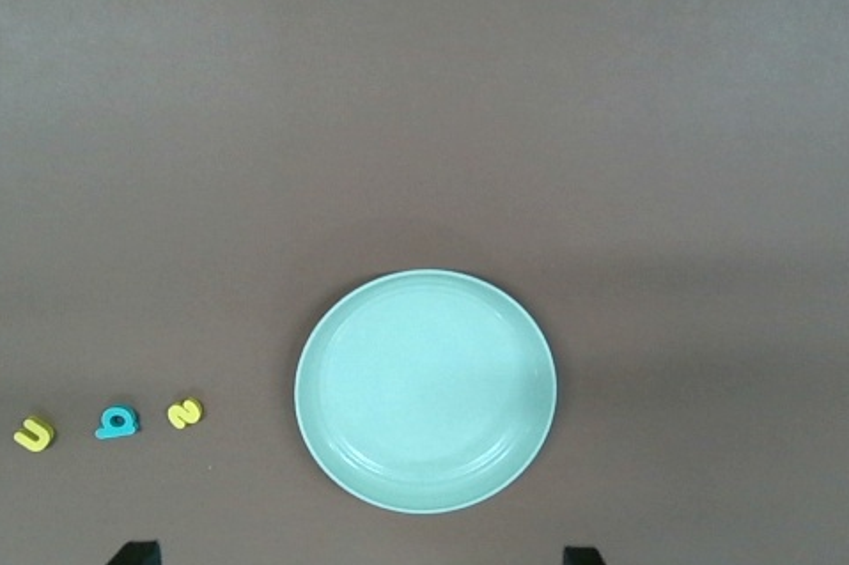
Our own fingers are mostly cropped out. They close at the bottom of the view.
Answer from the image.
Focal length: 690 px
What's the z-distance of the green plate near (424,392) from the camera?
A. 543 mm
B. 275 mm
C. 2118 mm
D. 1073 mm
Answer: A
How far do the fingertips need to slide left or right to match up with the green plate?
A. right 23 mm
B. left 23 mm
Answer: A
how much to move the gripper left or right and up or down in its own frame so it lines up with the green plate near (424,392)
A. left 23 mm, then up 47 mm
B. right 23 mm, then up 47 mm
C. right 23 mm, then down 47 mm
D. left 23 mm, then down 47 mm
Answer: C
